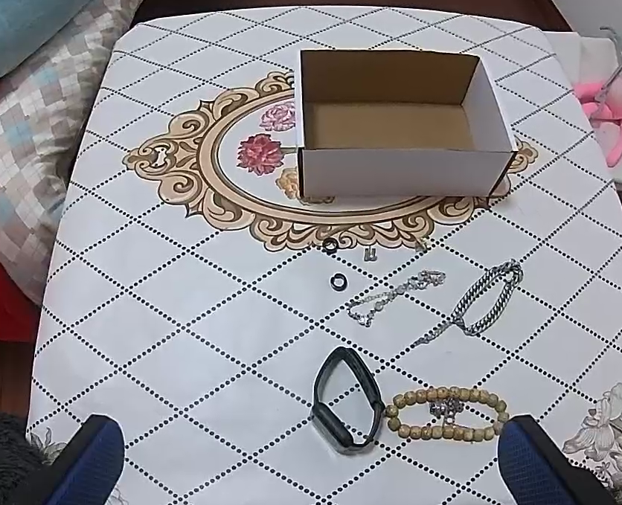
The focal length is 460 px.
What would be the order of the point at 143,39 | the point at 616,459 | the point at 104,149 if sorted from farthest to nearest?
the point at 143,39, the point at 104,149, the point at 616,459

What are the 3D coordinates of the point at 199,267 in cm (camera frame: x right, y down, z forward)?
(-9.0, 1.1, 36.2)

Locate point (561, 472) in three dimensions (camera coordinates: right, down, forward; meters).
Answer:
(0.052, 0.045, 0.076)

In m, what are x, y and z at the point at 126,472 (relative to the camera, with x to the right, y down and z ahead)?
(-0.139, 0.162, 0.293)

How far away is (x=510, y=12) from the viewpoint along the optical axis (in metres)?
1.201

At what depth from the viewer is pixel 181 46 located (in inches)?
18.83

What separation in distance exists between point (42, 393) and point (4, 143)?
26.2 centimetres

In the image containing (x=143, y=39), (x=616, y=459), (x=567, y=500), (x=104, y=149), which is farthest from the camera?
(x=143, y=39)

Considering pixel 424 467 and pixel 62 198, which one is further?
pixel 62 198

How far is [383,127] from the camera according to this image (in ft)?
1.378

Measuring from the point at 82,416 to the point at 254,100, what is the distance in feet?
1.087

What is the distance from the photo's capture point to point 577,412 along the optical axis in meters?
0.310

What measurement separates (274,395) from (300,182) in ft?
0.552

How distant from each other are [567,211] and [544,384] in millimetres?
169

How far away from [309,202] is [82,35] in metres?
0.395

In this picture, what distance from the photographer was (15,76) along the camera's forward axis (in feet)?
1.397

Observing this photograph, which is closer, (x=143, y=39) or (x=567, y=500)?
(x=567, y=500)

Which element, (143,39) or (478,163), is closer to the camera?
(478,163)

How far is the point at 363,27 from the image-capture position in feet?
1.607

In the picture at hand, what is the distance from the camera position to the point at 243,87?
1.463 feet

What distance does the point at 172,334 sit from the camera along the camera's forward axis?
1.110 feet

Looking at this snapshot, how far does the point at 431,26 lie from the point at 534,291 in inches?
13.43

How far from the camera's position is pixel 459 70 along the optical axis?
39.3cm
